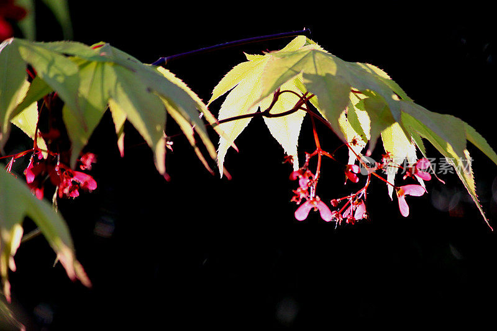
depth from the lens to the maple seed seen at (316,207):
28.4cm
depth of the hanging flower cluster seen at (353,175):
27.3cm
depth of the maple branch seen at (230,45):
26.5cm
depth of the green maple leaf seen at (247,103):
28.3cm
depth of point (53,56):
19.8cm
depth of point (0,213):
16.7cm
